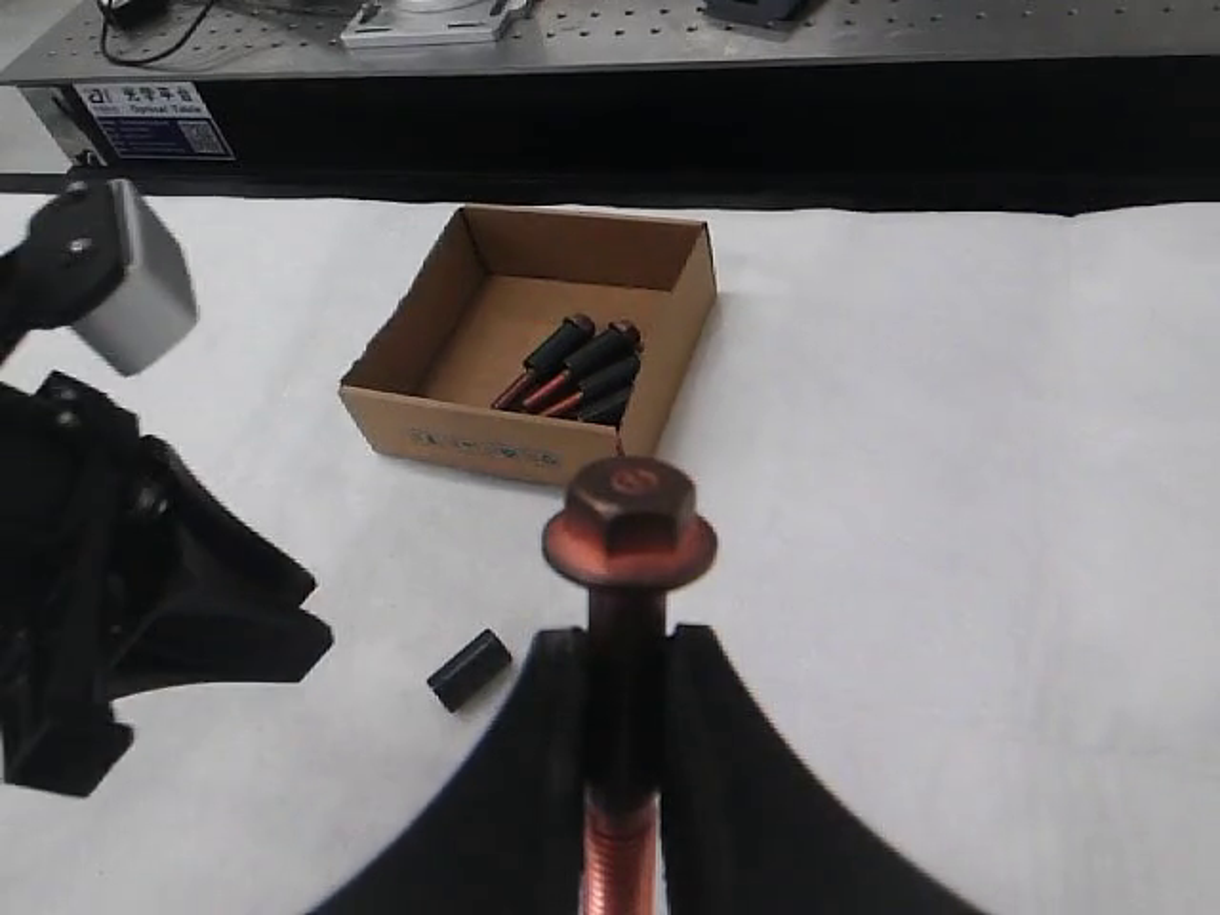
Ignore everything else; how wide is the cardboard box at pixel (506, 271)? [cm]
Best guess: 16.3 centimetres.
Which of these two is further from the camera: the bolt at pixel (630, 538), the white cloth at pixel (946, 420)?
That would be the white cloth.
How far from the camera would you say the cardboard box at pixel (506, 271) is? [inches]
Close to 22.3 inches.
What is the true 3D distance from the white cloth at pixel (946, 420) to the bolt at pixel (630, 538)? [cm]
Close to 38.2 centimetres.
